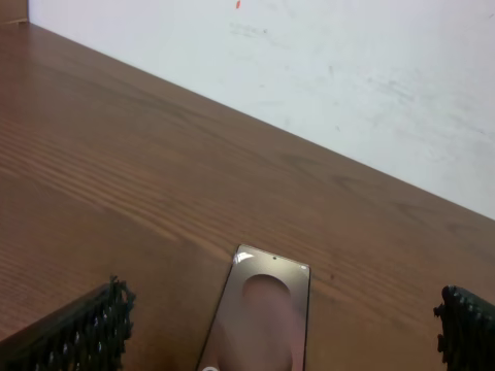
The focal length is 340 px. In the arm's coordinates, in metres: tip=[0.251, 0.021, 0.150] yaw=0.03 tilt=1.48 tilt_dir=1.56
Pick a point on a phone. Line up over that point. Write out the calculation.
Phone: at (257, 335)
Spot straight below the gripper: below the picture
Gap right in the picture ≈ 0.033 m
Gap up in the picture ≈ 0.097 m
Picture right, in the arm's axes = (cos(yaw), sin(yaw)) = (cos(0.03), sin(0.03)) = (1.000, 0.030)
Picture up, in the arm's axes = (-sin(yaw), cos(yaw)) = (-0.030, 1.000)
Move = gap right · picture right + gap up · picture up = 0.033 · (1.000, 0.030) + 0.097 · (-0.030, 1.000) = (0.030, 0.098) m
Goal = tip + move = (0.251, 0.021) + (0.030, 0.098) = (0.281, 0.119) m
Length of the move = √(0.030² + 0.098²) = 0.102 m
Lined up before moving (within 0.02 m)? 0.102 ≥ 0.02, so no
